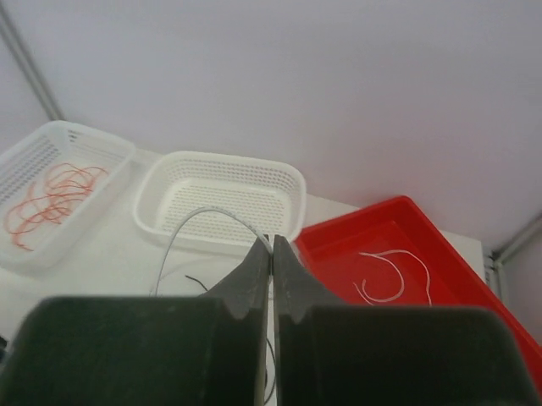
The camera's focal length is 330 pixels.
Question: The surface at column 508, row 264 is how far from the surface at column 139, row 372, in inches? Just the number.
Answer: 36.9

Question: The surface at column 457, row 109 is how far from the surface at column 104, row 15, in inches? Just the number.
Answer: 27.2

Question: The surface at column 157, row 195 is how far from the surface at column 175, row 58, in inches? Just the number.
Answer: 11.9

